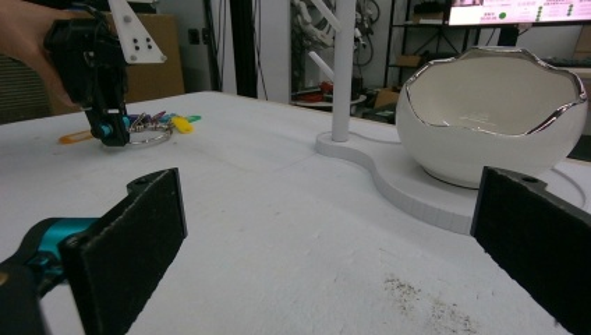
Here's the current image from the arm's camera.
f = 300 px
the spot at pixel <568, 105> depth from viewpoint ... 7.7 in.
distance from camera to the spot at pixel <372, 150> ... 13.0 in.
the spot at pixel <537, 14> distance from lens ... 51.4 in.
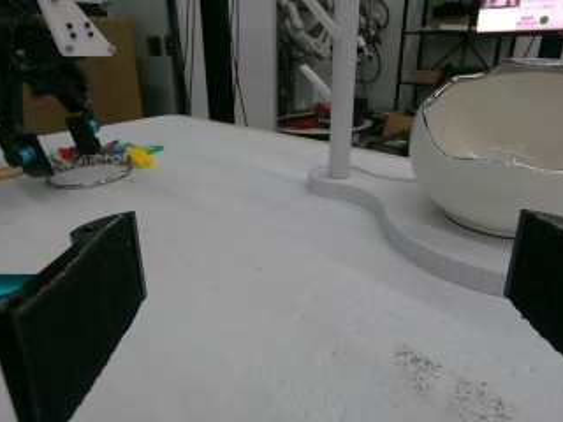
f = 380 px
the spot at pixel <352, 150> depth from viewpoint ... 19.3 in.
distance from camera to the spot at pixel <141, 227> ... 11.6 in.
the spot at pixel <222, 387> distance from lens ... 6.1 in.
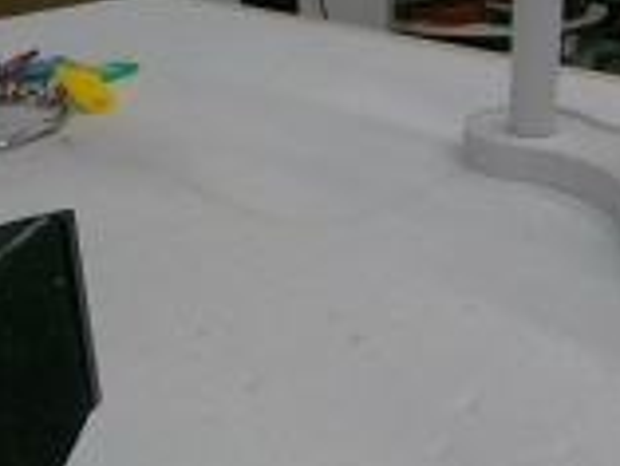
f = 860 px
the spot at pixel <535, 388> depth from viewpoint ... 8.3 in.
distance from camera to the spot at pixel <408, 234> ... 11.7 in.
the spot at pixel <317, 155> distance from lens ... 14.8 in.
